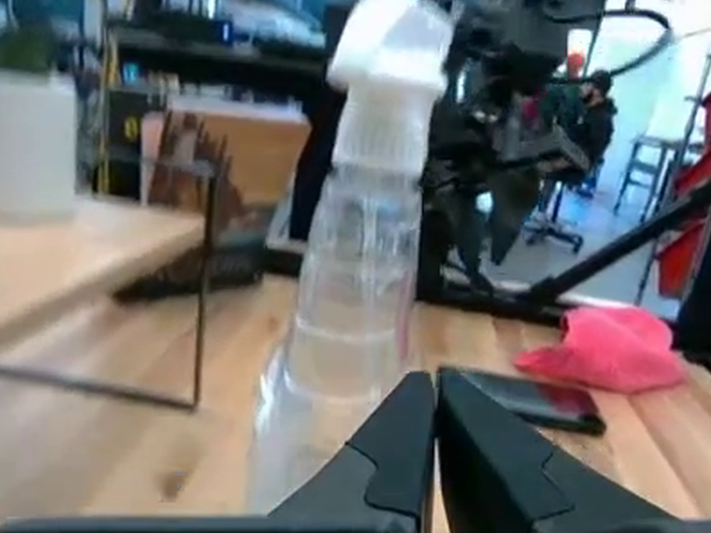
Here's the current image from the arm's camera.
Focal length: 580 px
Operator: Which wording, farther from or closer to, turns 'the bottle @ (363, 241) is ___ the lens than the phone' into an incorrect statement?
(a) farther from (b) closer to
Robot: (a)
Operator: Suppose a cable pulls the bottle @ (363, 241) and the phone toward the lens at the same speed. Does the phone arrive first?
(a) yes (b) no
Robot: (b)
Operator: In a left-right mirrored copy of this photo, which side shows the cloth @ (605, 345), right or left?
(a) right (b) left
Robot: (b)
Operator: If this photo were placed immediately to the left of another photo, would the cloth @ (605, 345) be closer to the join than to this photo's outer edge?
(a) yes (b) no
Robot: (a)
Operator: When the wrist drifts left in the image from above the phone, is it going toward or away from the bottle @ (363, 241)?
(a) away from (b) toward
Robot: (b)
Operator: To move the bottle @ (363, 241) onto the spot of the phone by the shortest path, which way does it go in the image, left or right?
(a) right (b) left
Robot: (a)
